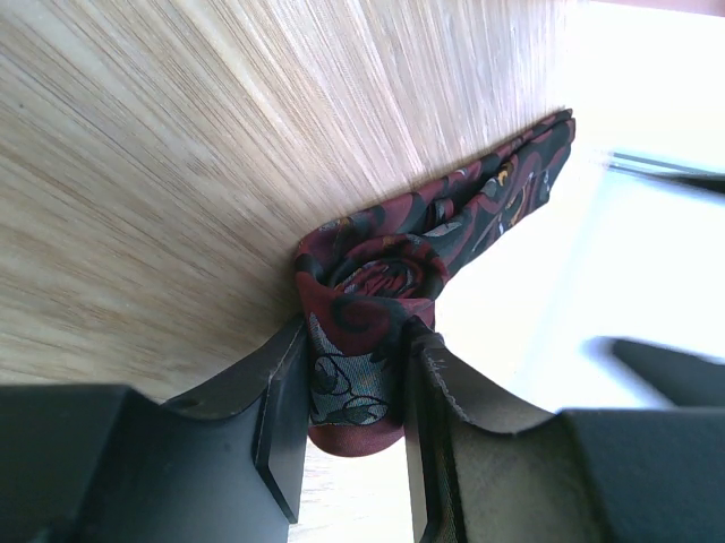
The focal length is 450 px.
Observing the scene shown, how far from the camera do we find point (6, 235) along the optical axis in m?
0.075

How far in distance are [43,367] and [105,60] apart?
60mm

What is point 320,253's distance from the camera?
14.4cm

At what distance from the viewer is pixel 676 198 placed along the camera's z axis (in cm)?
71.1

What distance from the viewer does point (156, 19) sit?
8.2 centimetres

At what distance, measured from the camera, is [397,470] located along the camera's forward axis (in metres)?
0.322

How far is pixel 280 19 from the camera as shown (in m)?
0.104

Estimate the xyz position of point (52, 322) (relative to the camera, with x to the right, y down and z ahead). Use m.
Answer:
(-0.061, 0.010, 0.086)

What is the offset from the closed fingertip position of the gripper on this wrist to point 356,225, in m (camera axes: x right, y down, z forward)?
(0.000, -0.034, 0.005)

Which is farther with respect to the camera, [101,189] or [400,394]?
[400,394]

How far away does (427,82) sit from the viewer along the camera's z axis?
16.9cm

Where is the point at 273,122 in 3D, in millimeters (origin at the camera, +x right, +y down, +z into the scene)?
(-23, -38, 114)

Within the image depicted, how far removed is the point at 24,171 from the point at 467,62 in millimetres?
171

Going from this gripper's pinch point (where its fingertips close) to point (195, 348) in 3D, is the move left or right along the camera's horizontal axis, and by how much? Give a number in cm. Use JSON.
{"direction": "left", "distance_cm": 4.3}

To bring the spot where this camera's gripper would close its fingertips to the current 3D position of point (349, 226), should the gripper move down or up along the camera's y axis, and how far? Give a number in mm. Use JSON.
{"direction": "up", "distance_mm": 33}

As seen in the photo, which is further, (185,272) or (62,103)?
(185,272)

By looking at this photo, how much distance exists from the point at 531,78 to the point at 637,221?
0.570 metres

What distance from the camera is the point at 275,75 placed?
0.358 ft

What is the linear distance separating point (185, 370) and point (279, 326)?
0.035m

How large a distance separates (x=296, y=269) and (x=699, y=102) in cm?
70.4

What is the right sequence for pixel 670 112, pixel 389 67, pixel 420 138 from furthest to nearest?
pixel 670 112 > pixel 420 138 > pixel 389 67

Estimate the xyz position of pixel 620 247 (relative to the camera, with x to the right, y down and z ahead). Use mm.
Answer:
(413, -39, 711)

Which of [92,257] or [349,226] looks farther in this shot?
[349,226]

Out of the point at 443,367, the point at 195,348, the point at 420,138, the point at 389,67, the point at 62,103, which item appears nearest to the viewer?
the point at 62,103

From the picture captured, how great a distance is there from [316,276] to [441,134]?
0.098 metres

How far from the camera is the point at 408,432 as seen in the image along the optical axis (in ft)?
0.438

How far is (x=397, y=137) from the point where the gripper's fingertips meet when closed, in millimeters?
71
